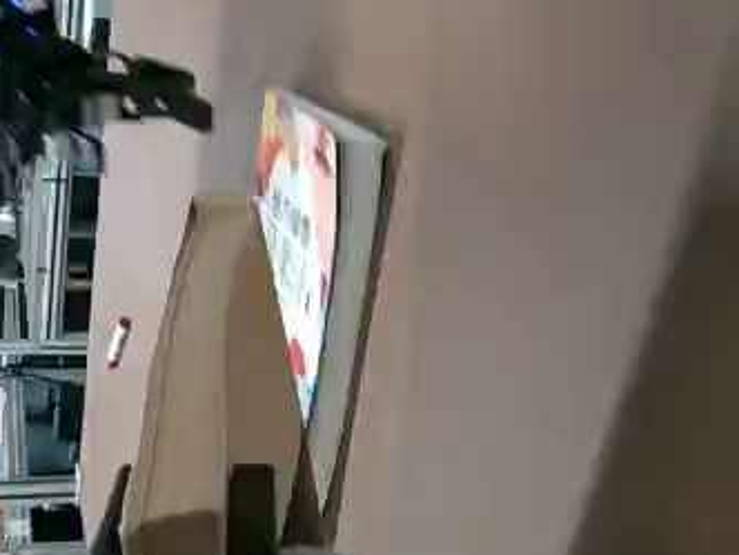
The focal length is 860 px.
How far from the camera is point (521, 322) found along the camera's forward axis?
0.314 m

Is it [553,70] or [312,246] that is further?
[312,246]

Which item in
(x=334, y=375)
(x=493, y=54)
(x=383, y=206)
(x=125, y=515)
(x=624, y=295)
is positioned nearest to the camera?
(x=125, y=515)

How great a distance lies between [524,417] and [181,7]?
0.726 m

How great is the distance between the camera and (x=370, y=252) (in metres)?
0.431

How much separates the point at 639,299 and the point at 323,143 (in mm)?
223

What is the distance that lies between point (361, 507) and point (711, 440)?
226mm

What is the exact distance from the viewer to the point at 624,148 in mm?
268

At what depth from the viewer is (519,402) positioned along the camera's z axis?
314mm

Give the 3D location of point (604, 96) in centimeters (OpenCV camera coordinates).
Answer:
(7.2, -5.7, 27.6)

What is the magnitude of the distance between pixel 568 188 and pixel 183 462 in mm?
193

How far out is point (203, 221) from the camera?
0.217m

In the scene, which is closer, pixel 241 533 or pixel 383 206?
pixel 241 533

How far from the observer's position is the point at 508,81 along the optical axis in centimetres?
32.5

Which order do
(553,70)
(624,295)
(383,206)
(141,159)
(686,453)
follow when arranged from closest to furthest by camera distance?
(686,453) → (624,295) → (553,70) → (383,206) → (141,159)

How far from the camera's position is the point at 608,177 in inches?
10.82

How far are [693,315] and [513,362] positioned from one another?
0.084 metres

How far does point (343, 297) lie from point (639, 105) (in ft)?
0.687

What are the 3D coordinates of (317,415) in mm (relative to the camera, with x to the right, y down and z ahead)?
(-29, 72, 460)

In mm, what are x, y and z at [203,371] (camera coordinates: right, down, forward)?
(-30, 17, 157)

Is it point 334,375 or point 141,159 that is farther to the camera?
point 141,159

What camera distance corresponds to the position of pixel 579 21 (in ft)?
0.943

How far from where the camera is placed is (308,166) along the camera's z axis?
18.59 inches
